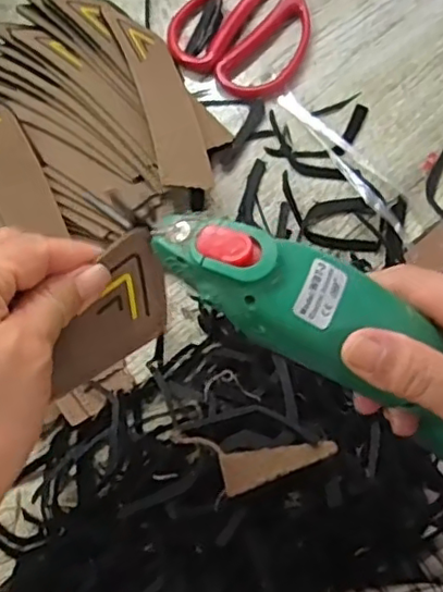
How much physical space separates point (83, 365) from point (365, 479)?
0.594 feet

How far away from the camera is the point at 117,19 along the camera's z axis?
46.1 centimetres

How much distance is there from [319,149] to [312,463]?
0.213 meters

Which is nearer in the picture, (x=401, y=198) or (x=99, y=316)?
(x=99, y=316)

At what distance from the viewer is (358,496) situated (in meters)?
0.364

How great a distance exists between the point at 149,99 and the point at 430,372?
271 millimetres

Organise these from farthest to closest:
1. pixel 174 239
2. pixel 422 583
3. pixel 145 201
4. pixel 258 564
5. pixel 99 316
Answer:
pixel 145 201 > pixel 422 583 > pixel 258 564 > pixel 99 316 > pixel 174 239

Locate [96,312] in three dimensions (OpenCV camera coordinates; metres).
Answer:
(-0.053, 0.007, 0.285)

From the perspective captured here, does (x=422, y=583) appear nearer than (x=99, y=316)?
No

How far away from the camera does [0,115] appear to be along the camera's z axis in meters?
0.413

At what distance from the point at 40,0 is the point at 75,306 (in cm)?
28.8

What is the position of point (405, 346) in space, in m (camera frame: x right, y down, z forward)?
(0.069, 0.019, 0.251)

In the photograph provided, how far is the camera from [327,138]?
452 millimetres

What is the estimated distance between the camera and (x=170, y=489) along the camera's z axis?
1.174 ft

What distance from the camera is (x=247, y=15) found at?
491 millimetres

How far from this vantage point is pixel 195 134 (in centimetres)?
43.5

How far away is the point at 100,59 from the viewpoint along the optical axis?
0.452m

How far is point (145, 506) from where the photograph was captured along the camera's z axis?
35.7cm

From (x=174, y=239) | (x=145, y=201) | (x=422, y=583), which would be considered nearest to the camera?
(x=174, y=239)

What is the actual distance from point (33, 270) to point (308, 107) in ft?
0.910

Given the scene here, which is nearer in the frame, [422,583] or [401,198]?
[422,583]

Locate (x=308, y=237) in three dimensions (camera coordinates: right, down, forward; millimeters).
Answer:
(57, -38, 434)

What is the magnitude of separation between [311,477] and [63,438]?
0.471 ft
